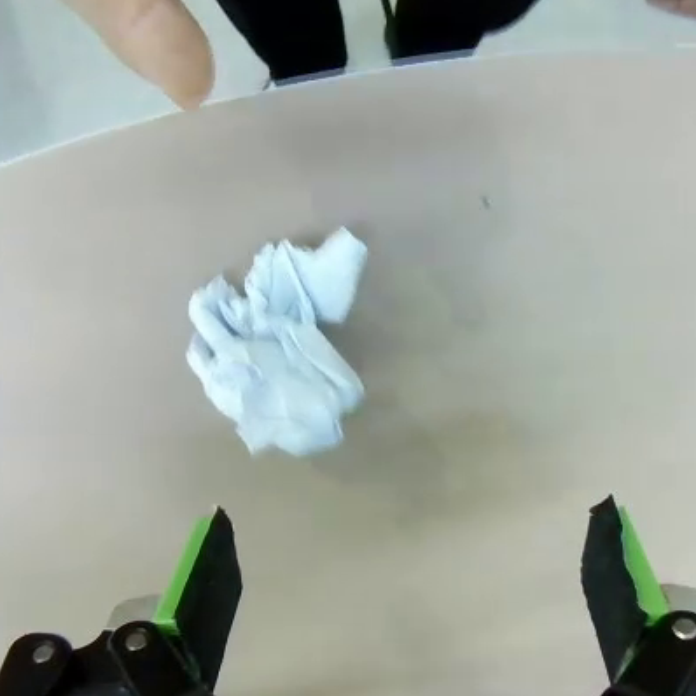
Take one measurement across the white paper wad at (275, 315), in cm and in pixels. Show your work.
Physical size ≈ 5.7 cm
Opposite edges: (274, 448), (277, 243)
Size in the image = √((277 − 274)² + (448 − 243)²) = 205 px
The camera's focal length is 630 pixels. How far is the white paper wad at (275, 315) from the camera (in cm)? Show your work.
Depth = focal length × physical size / size in the image = 630 × 5.7 / 205 = 17.5 cm
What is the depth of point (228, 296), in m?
0.176
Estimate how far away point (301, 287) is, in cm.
16.5
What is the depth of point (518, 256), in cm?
19.3
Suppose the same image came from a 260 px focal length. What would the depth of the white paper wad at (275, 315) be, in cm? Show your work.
Depth = focal length × physical size / size in the image = 260 × 5.7 / 205 = 7.2 cm
